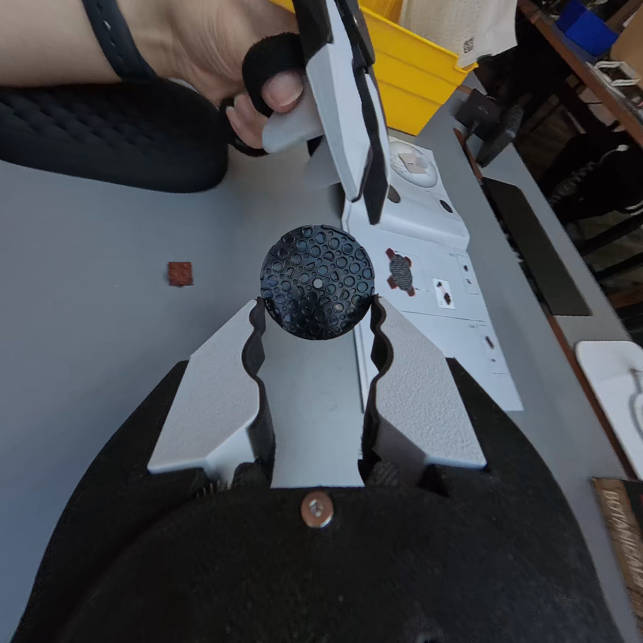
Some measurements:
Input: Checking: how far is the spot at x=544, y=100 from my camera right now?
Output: 1.74 m
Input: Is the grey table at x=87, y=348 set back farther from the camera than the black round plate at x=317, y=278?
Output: yes
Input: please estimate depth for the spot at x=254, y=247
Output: 0.24 m
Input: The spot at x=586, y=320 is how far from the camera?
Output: 0.38 m
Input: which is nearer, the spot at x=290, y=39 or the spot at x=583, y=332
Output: the spot at x=290, y=39
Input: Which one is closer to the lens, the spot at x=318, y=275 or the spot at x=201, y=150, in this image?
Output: the spot at x=318, y=275
